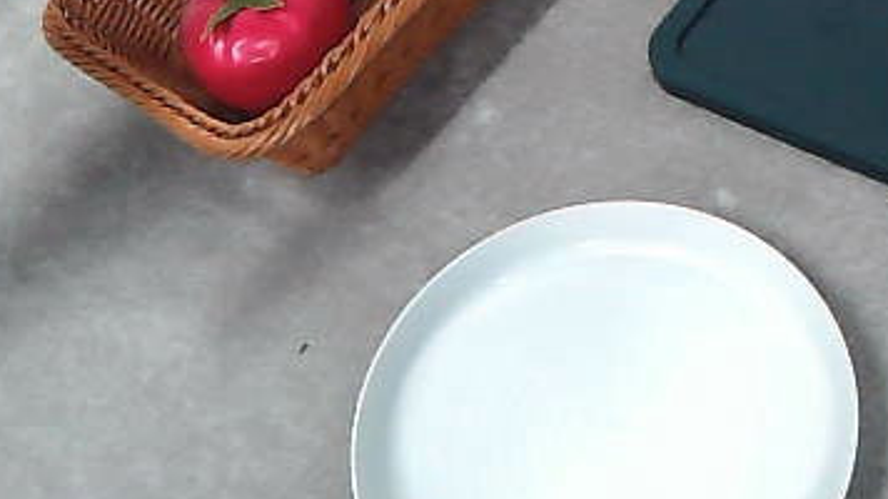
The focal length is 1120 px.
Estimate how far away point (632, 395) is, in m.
0.420
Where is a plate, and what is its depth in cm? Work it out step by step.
Location: (604, 430)
Edges: (352, 439), (854, 439)
Size in pixels = 854 − 352 = 502 px
Real size ≈ 18.4 cm
Depth = focal length × real size ÷ size in pixels = 1120 × 18.4 ÷ 502 = 41.1 cm
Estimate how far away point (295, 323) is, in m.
0.496
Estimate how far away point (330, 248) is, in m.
0.512
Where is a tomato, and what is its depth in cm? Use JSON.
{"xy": [265, 8], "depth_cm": 48.3}
